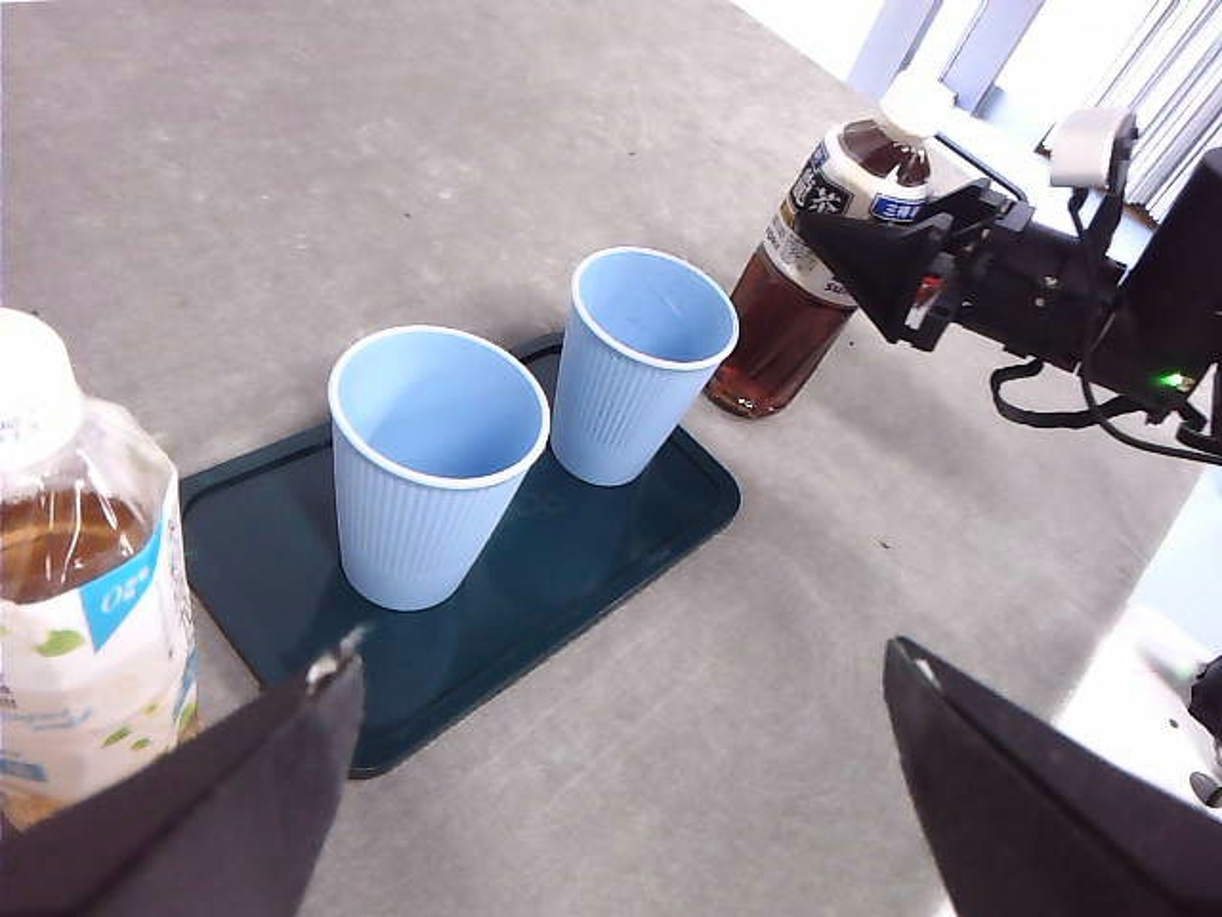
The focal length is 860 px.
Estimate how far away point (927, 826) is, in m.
0.108
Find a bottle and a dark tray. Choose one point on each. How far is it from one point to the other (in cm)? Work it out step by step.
Bottle: at (867, 170), depth ≈ 41.5 cm
Dark tray: at (575, 545), depth ≈ 44.3 cm
Offset in the image plane ≈ 23.0 cm
Depth offset = 44.3 - 41.5 = 2.8 cm
Total distance = sqrt(offset in the image plane^2 + depth offset^2) = sqrt(23.0^2 + 2.8^2) = 23.2 cm
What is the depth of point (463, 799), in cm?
35.0
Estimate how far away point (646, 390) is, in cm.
40.3
